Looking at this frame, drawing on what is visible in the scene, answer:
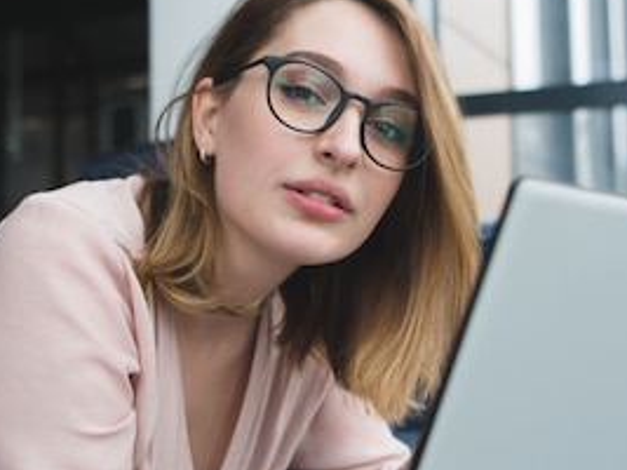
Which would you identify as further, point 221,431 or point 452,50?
point 452,50

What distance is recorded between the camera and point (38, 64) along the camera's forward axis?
9.38 m

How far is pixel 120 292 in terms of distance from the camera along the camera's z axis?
1.00 meters

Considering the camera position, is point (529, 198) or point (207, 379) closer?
point (529, 198)

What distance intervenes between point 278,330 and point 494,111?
1.37 m

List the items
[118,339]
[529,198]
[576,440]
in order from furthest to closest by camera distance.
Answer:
[118,339] → [576,440] → [529,198]

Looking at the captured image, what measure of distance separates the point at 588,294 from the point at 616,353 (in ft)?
0.22

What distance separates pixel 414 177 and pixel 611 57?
1677mm

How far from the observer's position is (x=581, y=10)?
2.81 meters

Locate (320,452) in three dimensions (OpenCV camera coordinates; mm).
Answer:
(8, 279, 1372)

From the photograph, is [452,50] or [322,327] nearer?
[322,327]

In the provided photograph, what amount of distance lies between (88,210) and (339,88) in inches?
10.6

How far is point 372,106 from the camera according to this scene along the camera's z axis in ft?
3.34

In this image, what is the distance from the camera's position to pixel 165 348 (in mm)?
1078

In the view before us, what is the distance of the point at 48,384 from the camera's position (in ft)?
2.95

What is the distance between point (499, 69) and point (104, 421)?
198 cm

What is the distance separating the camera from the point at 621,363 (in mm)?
694

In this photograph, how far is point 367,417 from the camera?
4.53ft

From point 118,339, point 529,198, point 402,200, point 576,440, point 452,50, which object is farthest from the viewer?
point 452,50

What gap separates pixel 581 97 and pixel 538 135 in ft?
0.81

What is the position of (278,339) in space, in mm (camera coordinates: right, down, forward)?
(-43, 125, 1273)

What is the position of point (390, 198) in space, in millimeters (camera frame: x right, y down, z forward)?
(77, -36, 1070)

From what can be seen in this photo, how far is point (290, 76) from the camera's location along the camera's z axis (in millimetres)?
1012
